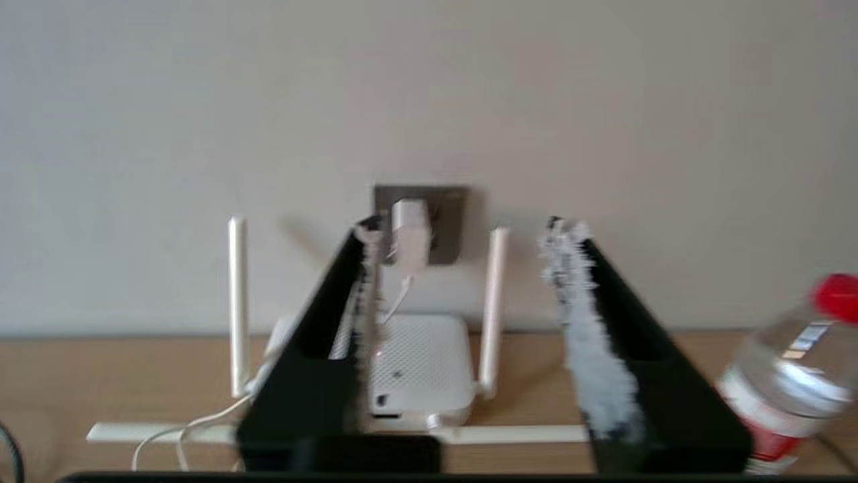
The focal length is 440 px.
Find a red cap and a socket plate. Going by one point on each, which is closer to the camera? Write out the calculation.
Red cap: pixel (838, 289), depth ~ 27.8 cm
Socket plate: pixel (445, 198), depth ~ 42.6 cm
Comparison: 27.8 < 42.6
Closer to the camera: red cap
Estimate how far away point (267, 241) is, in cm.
44.7
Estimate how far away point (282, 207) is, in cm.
42.7
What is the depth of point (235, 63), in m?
0.351
